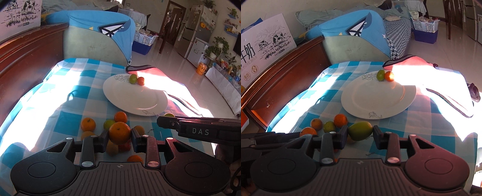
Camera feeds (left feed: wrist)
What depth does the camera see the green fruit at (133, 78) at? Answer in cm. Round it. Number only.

37

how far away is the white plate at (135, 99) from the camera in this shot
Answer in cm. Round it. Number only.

32

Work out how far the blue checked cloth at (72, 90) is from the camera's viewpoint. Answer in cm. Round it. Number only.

30

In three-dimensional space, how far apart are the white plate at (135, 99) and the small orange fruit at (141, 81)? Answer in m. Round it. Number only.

0.09

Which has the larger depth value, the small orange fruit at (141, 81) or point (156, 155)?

small orange fruit at (141, 81)

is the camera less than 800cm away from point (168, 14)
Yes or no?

Yes.

